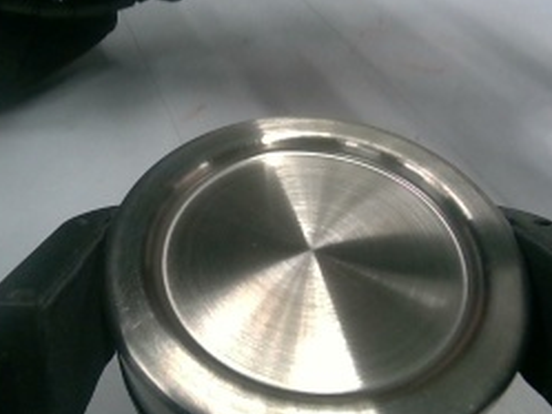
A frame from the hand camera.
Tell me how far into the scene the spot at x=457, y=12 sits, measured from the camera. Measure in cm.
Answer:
It's 24.6 cm away.
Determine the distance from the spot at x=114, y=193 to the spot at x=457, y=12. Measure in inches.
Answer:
~7.5 in
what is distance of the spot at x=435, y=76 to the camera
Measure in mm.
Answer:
I'd estimate 213 mm.
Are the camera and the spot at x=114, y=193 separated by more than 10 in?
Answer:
Nope
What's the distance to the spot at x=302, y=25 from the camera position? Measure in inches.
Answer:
Somewhere near 9.6 in.
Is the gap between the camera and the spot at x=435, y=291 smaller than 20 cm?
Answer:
Yep
